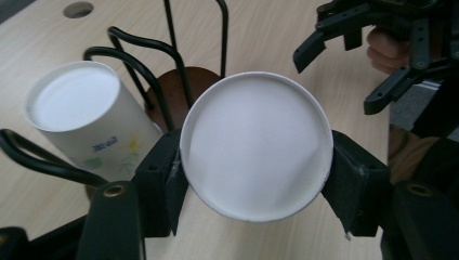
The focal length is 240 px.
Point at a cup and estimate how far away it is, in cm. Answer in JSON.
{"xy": [83, 111], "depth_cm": 13.3}
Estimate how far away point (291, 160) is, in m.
0.085
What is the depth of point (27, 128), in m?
0.278
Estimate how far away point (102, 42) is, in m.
0.357
